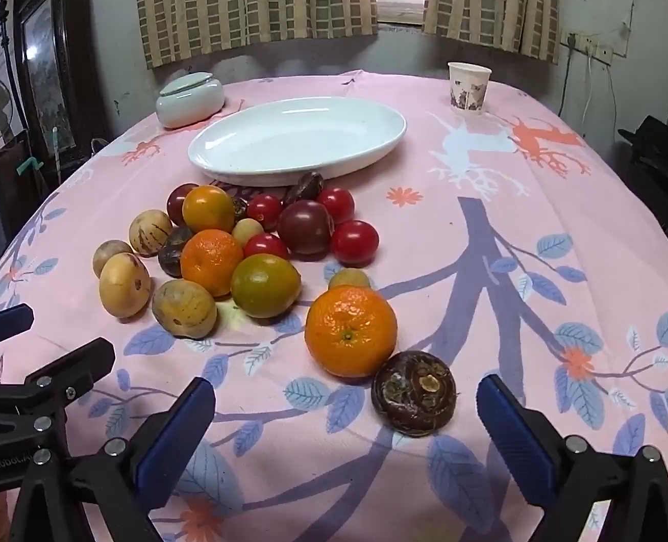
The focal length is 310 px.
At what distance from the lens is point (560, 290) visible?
0.188 m

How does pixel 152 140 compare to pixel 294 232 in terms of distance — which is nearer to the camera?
pixel 294 232

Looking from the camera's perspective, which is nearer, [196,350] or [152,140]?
[196,350]

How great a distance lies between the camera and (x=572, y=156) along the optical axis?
0.321 meters

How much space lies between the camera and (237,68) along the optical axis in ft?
3.350

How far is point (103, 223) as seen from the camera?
29.6 cm

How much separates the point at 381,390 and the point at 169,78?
1.493 metres

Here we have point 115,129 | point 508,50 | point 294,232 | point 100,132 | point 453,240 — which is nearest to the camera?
point 294,232

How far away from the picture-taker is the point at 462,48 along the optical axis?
33.15 inches

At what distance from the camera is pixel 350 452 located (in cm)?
13.3

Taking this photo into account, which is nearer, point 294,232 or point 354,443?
point 354,443

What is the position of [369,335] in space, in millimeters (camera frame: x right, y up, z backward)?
(16, -29, -139)

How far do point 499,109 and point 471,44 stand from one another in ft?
2.173

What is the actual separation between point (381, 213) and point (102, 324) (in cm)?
24.9

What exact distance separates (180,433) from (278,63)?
1.263 metres

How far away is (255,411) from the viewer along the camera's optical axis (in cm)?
15.0

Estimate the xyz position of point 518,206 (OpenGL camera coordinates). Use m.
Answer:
(0.174, 0.064, -0.258)

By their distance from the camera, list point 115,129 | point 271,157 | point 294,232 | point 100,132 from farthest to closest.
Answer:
1. point 115,129
2. point 100,132
3. point 271,157
4. point 294,232

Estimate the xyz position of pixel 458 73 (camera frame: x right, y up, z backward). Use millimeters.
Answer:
(190, 315, -395)

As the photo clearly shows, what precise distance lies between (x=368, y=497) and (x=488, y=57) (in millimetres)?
1259

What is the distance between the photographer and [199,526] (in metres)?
0.104

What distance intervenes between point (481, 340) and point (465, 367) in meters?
0.023

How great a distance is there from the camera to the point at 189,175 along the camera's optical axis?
344mm
